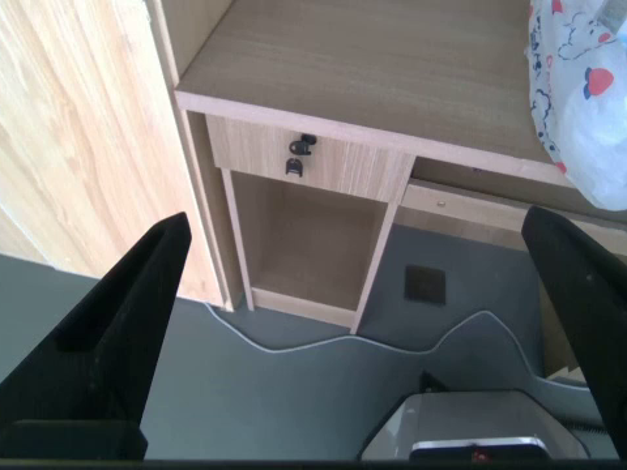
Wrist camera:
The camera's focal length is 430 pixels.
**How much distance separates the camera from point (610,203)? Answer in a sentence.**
It's about 0.446 m away.

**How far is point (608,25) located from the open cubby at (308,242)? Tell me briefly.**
Approximately 0.750 m.

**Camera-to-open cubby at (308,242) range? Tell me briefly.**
Looks like 1.079 m.

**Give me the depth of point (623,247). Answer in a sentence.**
Point (623,247) sits about 0.605 m away.

